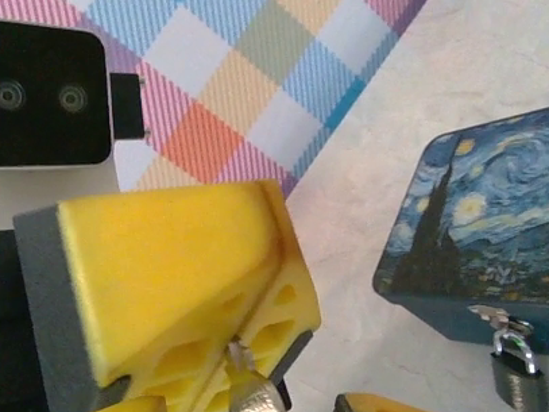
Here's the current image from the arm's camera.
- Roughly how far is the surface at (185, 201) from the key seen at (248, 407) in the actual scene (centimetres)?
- roughly 4.1 centimetres
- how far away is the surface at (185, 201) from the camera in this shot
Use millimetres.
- roughly 86 millimetres
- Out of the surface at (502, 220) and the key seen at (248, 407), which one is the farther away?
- the surface at (502, 220)
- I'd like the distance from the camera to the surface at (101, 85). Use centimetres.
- roughly 16.3 centimetres
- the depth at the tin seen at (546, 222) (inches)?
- roughly 10.9 inches
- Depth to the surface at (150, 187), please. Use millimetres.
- roughly 725 millimetres
